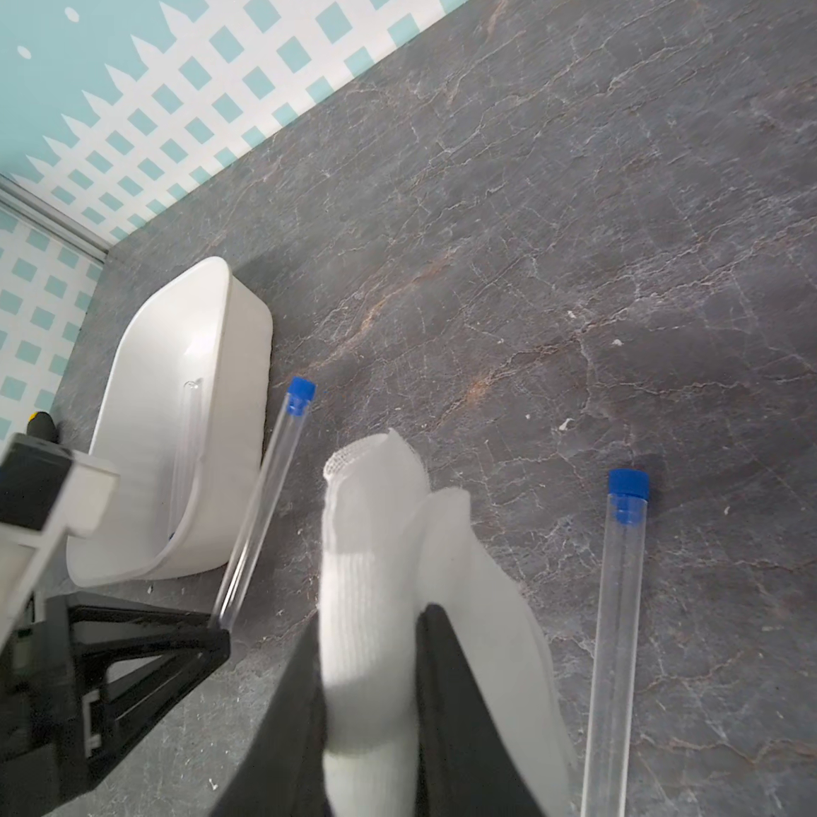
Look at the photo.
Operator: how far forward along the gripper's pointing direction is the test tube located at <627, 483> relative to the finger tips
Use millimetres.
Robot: I'd say 106 millimetres.
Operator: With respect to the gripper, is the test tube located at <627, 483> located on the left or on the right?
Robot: Confirmed: right.
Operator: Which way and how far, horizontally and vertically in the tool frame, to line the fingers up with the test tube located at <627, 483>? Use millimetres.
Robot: It's 112 millimetres right and 43 millimetres down.
